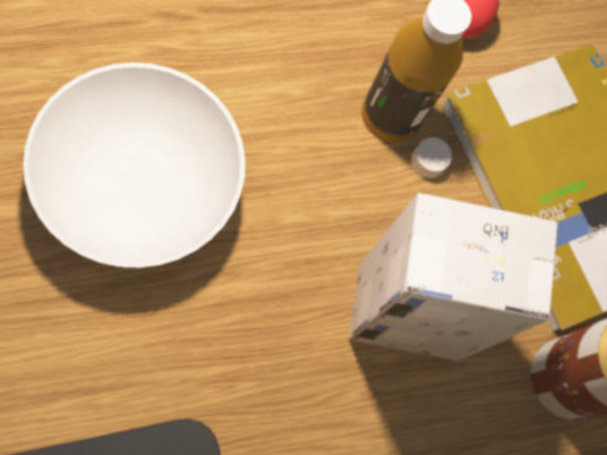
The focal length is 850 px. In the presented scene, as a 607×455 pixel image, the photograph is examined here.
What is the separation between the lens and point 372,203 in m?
0.709

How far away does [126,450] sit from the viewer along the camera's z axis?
2.008 ft

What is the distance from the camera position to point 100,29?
72.0 centimetres

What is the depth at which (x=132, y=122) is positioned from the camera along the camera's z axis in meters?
0.687

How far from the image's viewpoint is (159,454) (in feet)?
2.017

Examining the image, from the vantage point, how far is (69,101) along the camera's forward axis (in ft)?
2.136

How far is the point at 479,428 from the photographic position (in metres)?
0.666

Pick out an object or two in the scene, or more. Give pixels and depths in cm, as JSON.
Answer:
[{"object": "cap", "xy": [430, 157], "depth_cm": 71.0}, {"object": "box", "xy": [454, 279], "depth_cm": 51.4}, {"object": "bowl", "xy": [133, 164], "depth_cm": 68.4}]

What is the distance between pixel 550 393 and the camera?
65.2 centimetres
